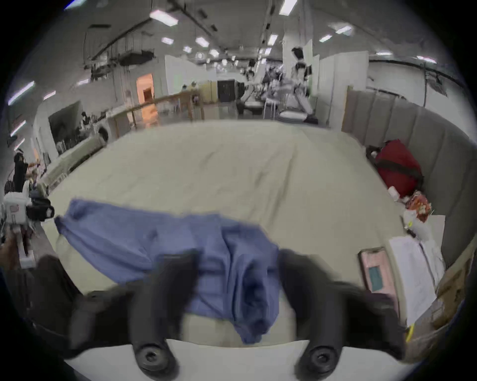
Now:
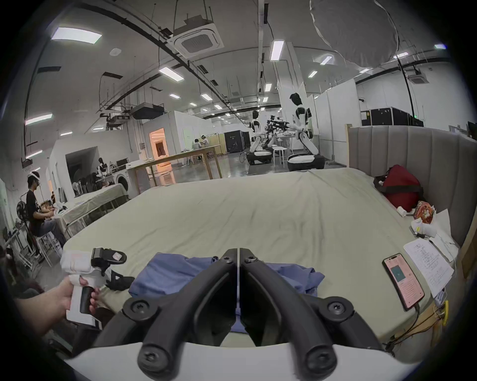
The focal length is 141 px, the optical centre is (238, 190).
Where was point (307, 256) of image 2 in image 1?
[254, 216]
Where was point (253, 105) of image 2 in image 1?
[253, 56]
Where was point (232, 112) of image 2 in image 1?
[230, 61]
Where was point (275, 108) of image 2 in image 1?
[277, 63]
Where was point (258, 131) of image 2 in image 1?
[252, 81]
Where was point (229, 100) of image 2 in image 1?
[228, 48]
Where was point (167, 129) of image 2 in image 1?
[155, 75]
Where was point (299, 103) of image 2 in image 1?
[301, 57]
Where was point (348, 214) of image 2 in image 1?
[327, 175]
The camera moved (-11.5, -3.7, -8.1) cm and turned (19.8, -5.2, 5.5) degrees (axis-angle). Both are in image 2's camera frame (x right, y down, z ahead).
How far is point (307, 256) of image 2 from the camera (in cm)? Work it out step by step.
In image 1: (254, 216)
Lens distortion: too large to triangulate
Depth by eye ≈ 31.3 cm
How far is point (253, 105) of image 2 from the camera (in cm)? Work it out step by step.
In image 1: (253, 56)
Lens distortion: too large to triangulate
Depth by eye ≈ 756.7 cm
